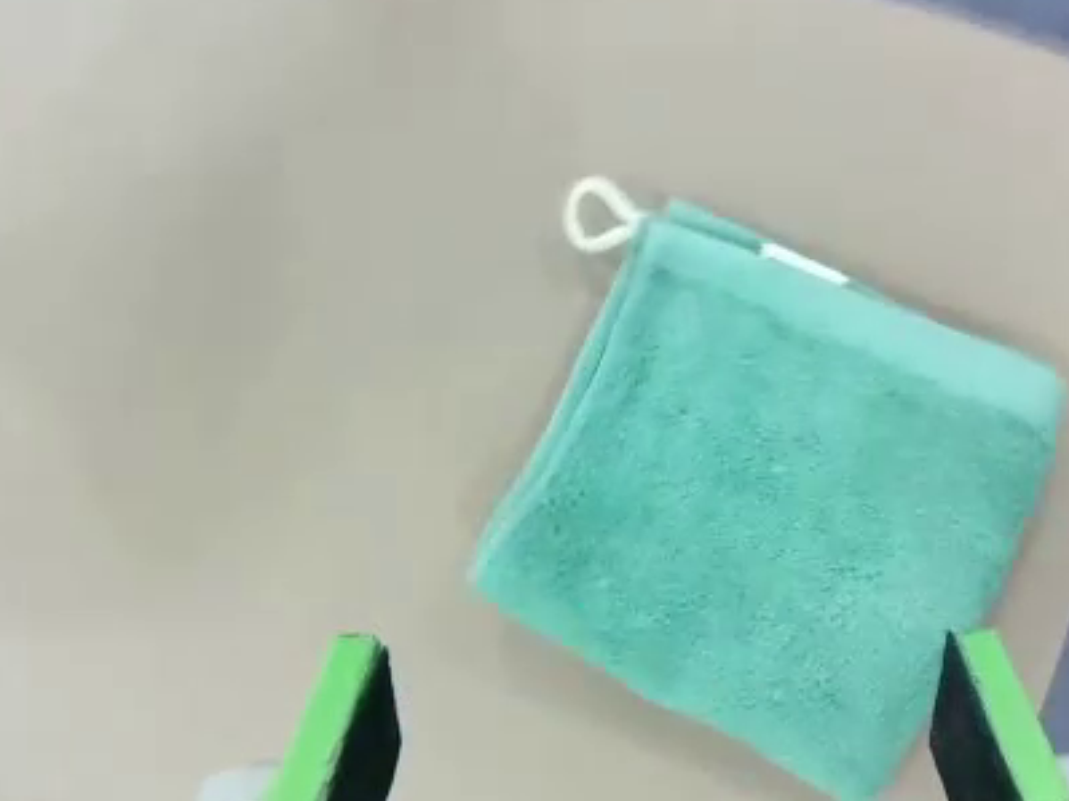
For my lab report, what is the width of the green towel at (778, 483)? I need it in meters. 0.175 m
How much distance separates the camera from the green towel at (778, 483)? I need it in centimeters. 34.9 cm
